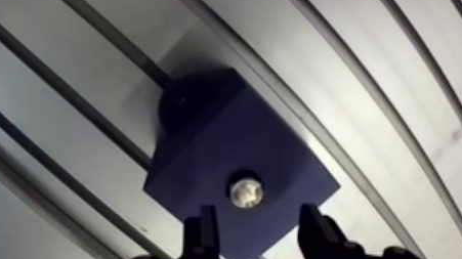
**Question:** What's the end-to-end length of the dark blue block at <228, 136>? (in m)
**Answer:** 0.111 m

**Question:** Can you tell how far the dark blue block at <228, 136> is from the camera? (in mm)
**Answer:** 190 mm

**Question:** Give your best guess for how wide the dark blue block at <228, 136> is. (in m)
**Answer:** 0.074 m

